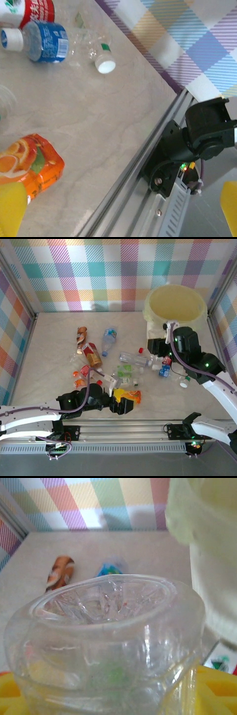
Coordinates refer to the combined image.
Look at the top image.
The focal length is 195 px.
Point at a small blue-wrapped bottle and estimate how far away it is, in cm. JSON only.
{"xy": [48, 40], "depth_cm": 29.3}
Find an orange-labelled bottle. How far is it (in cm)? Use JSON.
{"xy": [20, 165], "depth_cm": 18.1}
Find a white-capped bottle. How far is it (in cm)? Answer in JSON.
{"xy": [104, 61], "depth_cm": 38.4}
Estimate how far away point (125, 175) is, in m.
0.33
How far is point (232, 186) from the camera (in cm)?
8.5
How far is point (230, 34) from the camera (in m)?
0.53
